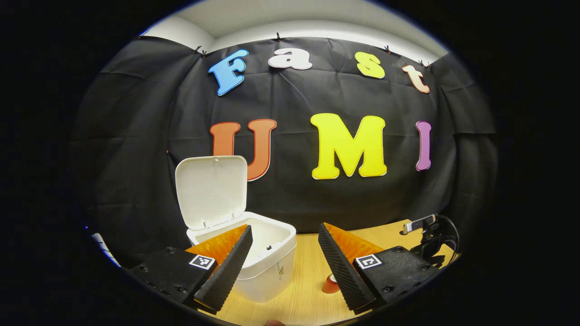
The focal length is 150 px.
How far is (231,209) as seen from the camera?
33.0 cm

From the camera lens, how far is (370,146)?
1.766 ft

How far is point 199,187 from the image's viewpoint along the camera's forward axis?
0.247m

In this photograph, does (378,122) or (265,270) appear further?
(378,122)

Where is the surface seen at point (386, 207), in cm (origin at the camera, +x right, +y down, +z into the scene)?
(47.9, 23.0, 57.1)

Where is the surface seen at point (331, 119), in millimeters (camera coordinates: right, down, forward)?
(171, -217, 547)

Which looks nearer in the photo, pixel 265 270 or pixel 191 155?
pixel 265 270

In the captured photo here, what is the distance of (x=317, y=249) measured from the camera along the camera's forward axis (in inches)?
20.24

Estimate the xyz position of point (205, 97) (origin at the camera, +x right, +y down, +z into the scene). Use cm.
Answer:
(-44.0, -40.8, 58.7)

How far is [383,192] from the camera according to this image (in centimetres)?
55.4

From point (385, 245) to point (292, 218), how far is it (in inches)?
18.22

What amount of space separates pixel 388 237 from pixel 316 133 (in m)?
0.661

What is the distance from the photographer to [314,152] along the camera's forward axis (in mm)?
557

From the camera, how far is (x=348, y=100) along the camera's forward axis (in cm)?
54.4

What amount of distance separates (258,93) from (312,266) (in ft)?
2.794

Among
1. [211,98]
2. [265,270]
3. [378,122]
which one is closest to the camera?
[265,270]

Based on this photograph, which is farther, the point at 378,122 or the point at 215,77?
the point at 215,77

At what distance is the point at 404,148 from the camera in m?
0.531

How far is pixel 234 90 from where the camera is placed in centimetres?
58.6

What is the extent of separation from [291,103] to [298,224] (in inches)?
23.82

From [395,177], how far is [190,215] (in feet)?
2.499

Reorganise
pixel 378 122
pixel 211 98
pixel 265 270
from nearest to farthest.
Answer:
1. pixel 265 270
2. pixel 378 122
3. pixel 211 98

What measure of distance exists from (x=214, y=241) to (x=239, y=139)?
1.782 ft
